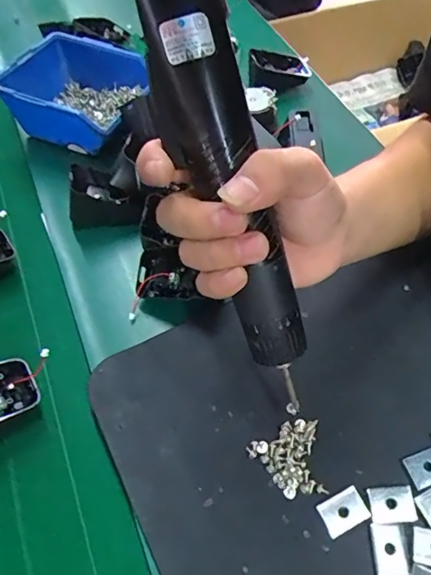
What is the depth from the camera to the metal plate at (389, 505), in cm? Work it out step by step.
Edges: (369, 505), (415, 505)
Actual size across the view: about 2.8 cm
Size in the image = 415 - 369 = 46 px
Focal length: about 470 px
Distance from the camera = focal length * actual size / size in the image = 470 * 2.8 / 46 = 28.6 cm
